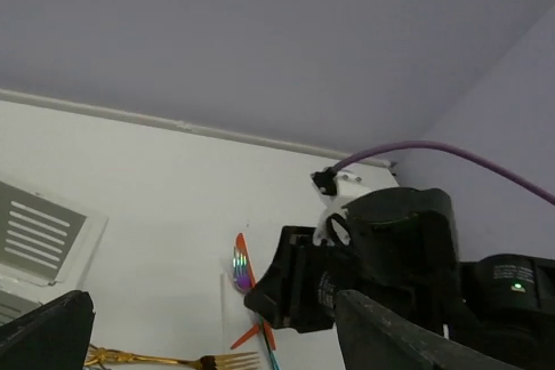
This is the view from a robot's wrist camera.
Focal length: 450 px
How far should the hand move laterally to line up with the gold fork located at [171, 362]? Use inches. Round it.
My estimate is 2 in to the left.
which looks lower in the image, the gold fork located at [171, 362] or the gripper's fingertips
The gold fork located at [171, 362] is lower in the image.
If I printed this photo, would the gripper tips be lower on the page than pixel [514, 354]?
No.
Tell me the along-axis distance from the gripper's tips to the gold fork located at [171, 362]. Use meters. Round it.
Close to 0.12 m.
